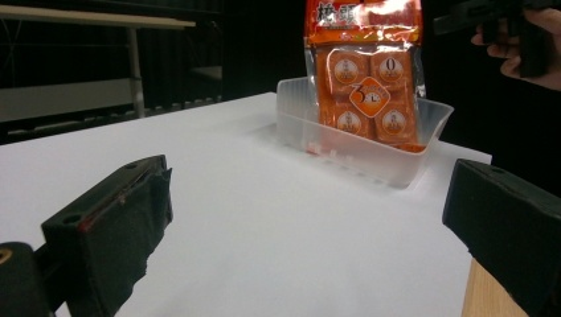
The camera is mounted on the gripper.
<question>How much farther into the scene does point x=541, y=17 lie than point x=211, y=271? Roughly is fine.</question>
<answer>Around 12 centimetres</answer>
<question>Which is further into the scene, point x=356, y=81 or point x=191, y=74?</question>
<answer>Point x=191, y=74</answer>
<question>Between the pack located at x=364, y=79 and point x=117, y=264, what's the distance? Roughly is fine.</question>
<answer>Around 41 centimetres</answer>
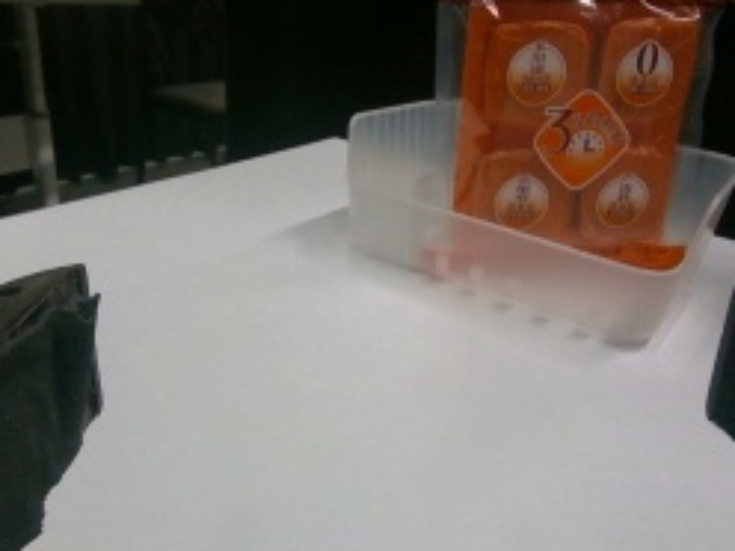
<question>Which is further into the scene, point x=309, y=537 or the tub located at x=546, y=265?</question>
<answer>The tub located at x=546, y=265</answer>
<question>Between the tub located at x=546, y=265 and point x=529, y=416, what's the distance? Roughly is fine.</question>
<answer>Around 10 centimetres</answer>
